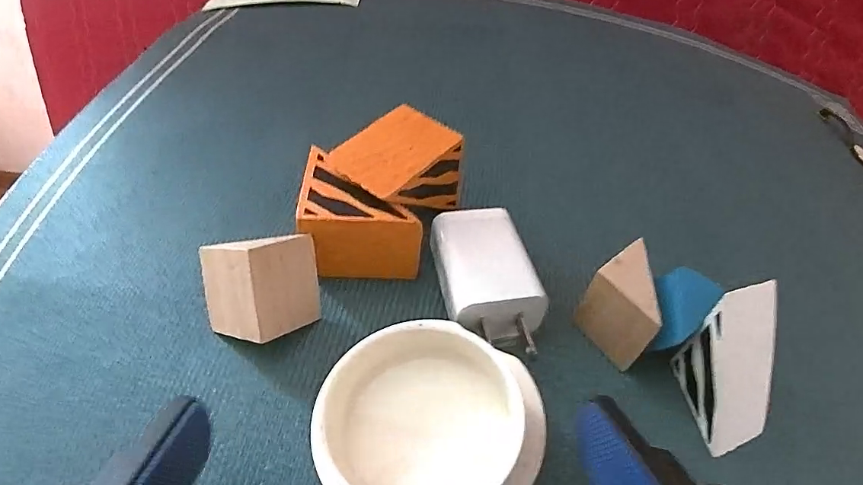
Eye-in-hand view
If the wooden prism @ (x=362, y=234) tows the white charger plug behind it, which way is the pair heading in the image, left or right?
Left
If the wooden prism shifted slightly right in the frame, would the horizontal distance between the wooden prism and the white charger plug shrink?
Yes
